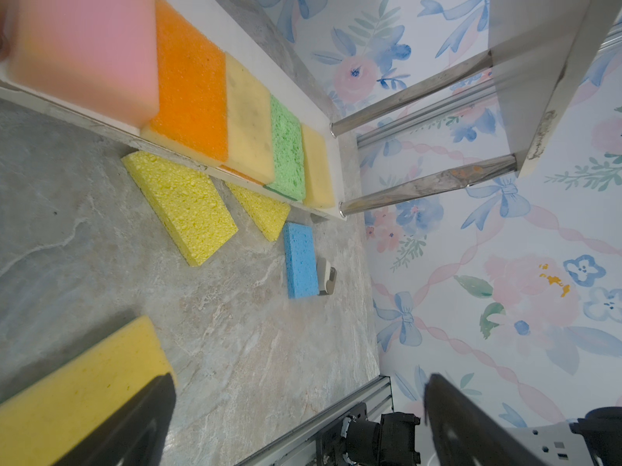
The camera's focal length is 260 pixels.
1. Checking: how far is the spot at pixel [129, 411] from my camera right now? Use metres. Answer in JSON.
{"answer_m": 0.070}
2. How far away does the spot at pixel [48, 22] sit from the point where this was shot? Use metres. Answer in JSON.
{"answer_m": 0.135}
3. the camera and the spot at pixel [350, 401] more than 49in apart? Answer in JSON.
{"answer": false}
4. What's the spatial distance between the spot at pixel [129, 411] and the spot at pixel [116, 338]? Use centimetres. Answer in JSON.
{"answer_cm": 16.9}
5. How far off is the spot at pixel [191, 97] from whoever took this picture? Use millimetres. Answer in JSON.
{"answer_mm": 221}
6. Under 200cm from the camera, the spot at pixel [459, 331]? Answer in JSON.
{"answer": true}
